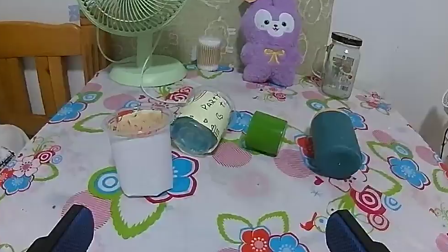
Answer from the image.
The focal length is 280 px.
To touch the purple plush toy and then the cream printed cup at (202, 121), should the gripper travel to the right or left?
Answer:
Left.
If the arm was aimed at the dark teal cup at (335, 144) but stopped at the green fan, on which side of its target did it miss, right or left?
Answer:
Left.
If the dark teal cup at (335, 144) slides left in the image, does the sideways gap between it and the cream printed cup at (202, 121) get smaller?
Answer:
Yes.
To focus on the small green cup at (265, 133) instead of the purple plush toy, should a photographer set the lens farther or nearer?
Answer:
Nearer.
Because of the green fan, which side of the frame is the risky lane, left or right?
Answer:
Left.
